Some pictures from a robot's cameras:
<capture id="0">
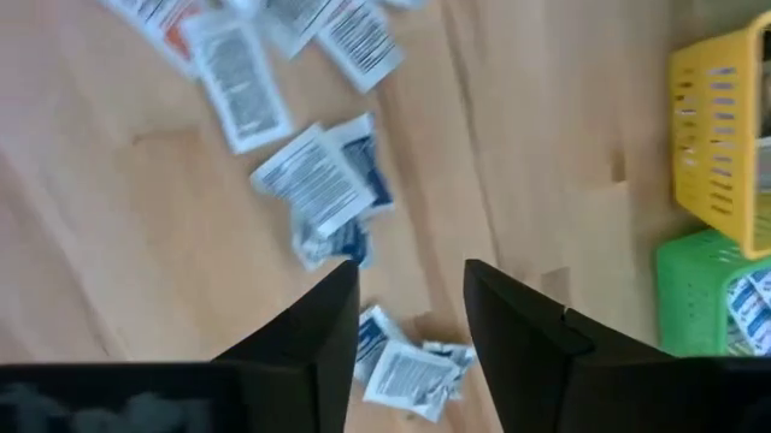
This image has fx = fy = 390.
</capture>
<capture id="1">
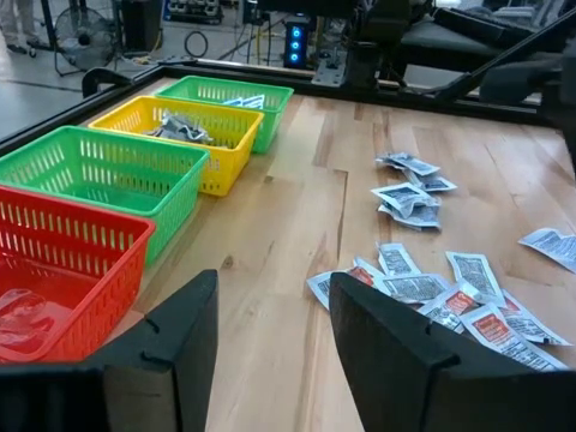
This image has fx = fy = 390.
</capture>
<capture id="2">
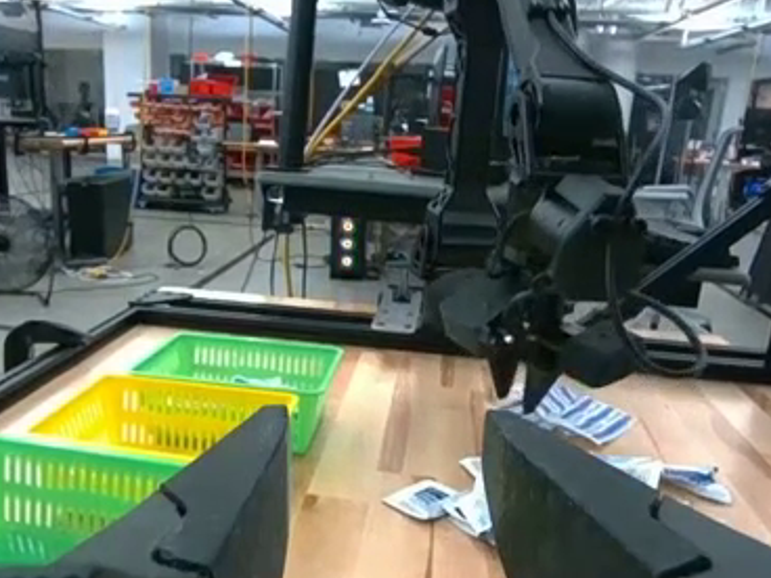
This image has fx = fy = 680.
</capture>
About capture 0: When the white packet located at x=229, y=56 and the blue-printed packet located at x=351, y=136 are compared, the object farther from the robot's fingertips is the white packet.
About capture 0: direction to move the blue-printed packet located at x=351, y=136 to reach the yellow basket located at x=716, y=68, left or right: right
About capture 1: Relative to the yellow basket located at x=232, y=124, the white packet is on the right in the image.
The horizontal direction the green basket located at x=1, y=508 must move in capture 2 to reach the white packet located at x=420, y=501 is right.
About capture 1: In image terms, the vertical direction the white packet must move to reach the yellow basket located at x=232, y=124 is up.
